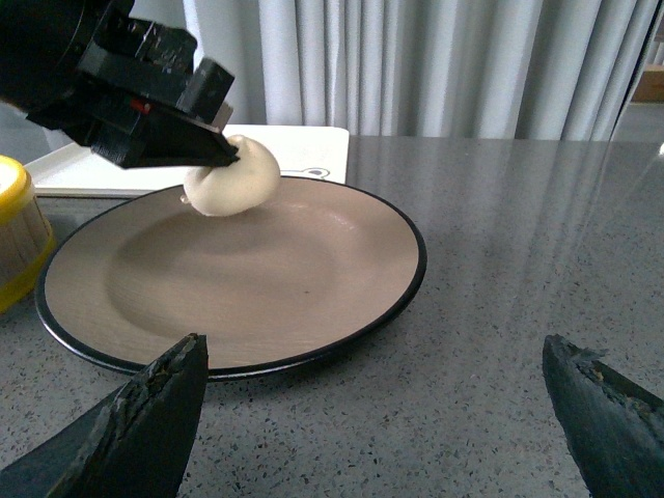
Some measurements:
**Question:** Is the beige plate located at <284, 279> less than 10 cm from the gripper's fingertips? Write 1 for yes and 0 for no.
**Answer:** 0

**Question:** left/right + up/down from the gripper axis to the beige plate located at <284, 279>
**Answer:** 4.0 cm left / 8.1 cm down

